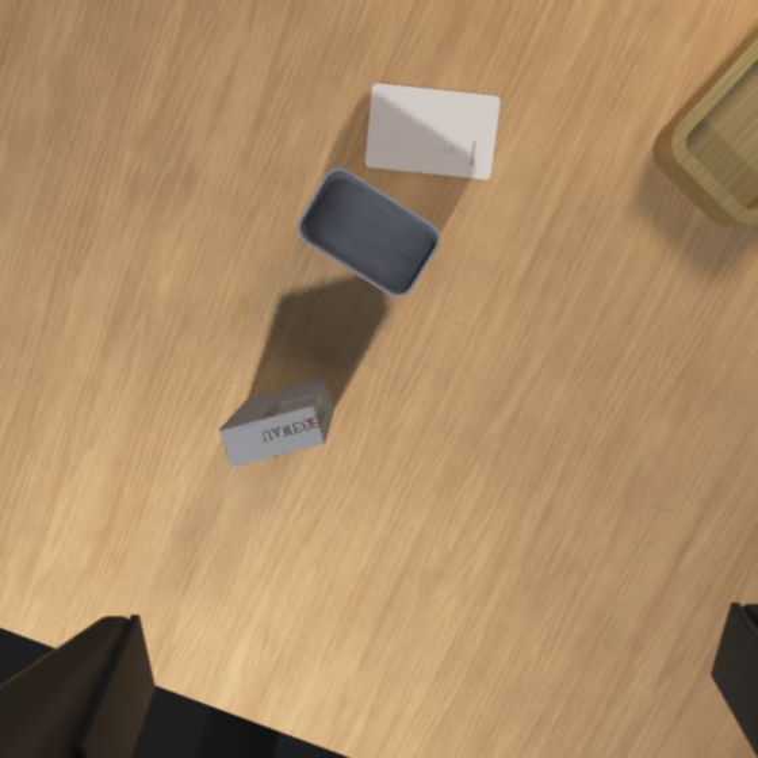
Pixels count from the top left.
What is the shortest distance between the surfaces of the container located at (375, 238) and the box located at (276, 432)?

~3.0in

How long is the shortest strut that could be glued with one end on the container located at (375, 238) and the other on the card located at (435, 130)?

~0.5in

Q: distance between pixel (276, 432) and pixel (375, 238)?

~6.1in

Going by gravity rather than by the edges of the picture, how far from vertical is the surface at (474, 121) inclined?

~90°

